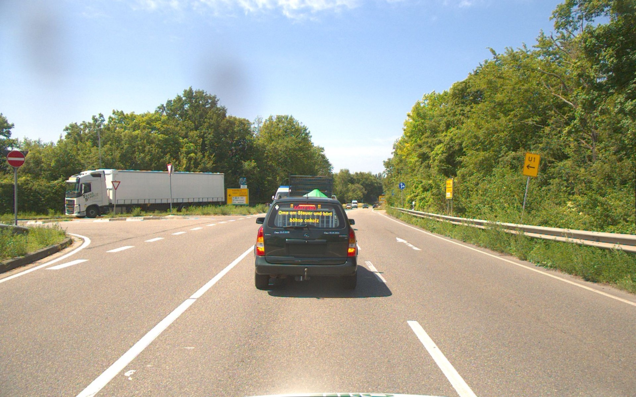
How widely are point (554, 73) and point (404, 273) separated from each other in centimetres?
1512

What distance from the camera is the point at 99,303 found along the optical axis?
7312mm

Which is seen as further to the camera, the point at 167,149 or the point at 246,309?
the point at 167,149

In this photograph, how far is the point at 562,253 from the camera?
36.9 ft

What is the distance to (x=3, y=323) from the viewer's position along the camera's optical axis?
611 cm

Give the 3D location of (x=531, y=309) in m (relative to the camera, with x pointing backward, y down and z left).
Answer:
(-7.28, 1.48, -2.83)

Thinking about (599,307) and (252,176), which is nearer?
(599,307)

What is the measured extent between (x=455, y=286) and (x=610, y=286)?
2.75 metres

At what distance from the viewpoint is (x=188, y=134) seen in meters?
67.5

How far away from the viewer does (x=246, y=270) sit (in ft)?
35.0

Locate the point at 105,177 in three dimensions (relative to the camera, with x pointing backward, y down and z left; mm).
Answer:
(-45790, -1417, 18634)

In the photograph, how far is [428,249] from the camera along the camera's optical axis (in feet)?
51.4

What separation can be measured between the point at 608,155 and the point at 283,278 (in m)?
14.8

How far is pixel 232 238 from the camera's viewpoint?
715 inches

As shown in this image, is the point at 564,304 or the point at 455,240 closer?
the point at 564,304

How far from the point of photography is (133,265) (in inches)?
440

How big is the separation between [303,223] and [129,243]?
30.2 feet

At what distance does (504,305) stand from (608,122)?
37.6 ft

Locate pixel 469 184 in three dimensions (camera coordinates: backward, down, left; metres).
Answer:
(-25.20, -0.50, -6.91)

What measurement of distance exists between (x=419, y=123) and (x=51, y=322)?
5018cm

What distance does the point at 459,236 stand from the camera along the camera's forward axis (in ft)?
64.6

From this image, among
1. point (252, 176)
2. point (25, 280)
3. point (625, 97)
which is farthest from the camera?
point (252, 176)

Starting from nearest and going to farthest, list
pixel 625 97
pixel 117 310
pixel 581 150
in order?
pixel 117 310
pixel 625 97
pixel 581 150
